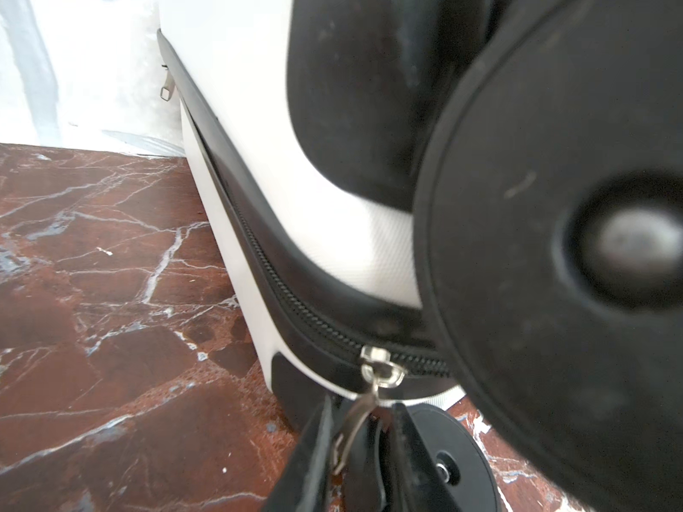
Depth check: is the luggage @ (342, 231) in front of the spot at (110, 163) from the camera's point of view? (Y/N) Y.
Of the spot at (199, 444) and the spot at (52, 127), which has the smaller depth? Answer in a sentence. Out of the spot at (199, 444) and the spot at (52, 127), closest to the camera is the spot at (199, 444).
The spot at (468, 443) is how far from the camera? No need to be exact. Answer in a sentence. Looking through the camera, the spot at (468, 443) is about 137mm away.
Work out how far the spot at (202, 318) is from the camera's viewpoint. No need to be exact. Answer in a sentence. The camera sees the spot at (202, 318) at a depth of 201mm.
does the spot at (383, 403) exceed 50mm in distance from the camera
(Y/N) Y.
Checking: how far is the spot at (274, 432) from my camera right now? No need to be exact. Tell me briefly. The camera is separated from the spot at (274, 432) by 160mm.
